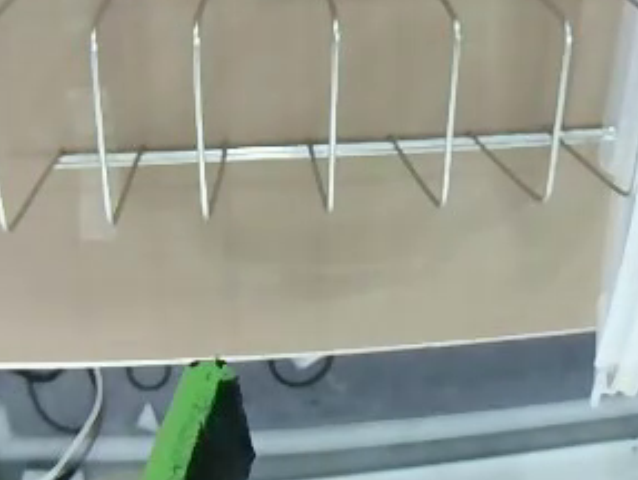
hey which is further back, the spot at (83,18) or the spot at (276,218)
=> the spot at (276,218)
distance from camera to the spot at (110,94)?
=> 343 mm
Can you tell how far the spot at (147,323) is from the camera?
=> 401 mm
